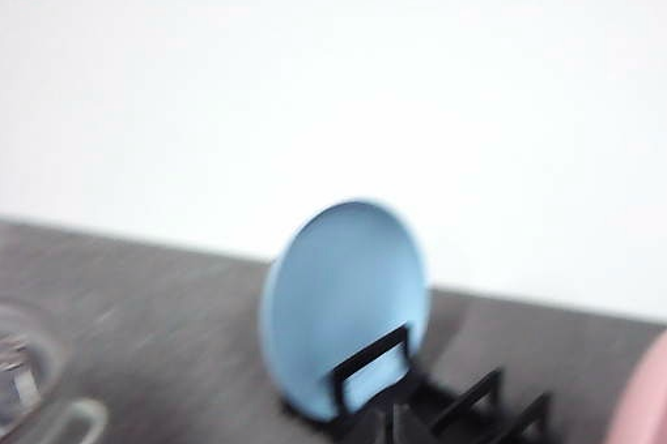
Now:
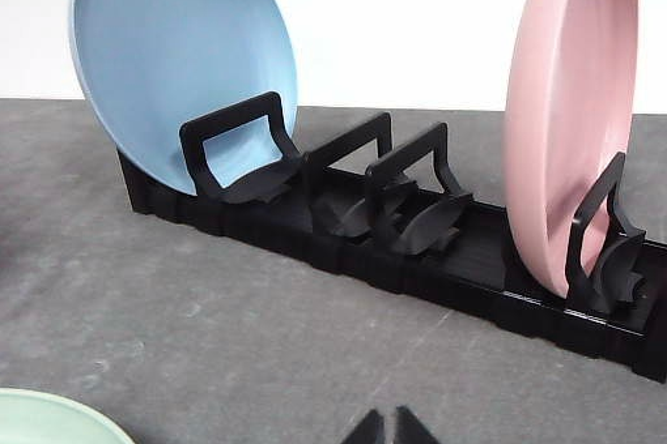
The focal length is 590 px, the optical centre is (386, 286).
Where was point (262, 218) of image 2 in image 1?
out of view
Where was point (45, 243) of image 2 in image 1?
[214, 443]
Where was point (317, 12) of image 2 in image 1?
[450, 217]
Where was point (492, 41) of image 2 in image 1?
[606, 258]
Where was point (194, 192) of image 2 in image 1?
[329, 419]
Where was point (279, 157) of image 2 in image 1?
[404, 373]
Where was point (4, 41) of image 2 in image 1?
[193, 206]
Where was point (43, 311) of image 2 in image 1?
out of view
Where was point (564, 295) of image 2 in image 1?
out of view
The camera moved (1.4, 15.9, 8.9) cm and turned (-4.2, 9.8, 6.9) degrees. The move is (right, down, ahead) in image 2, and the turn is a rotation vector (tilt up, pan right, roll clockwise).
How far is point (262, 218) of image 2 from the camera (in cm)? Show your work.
Match in image 1: out of view, so can't triangulate
Depth by eye ≈ 41.0 cm
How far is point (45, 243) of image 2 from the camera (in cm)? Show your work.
Match in image 1: (214, 443)
Lens distortion: small
Corrected for the turn = (214, 443) rotated by (4.2, -9.8, -6.9) degrees = (121, 433)
Shift in y = 433 − 243 = 190 px
Pixels from centre = 433 − 286 = 147 px
Depth = (focal length × move down − pixels from centre × move ahead) / shift = (590 × 15.9 − 147 × 8.9) / 190 = (9381 − 1308.3) / 190 = 8072.7 / 190 = 42.5 cm
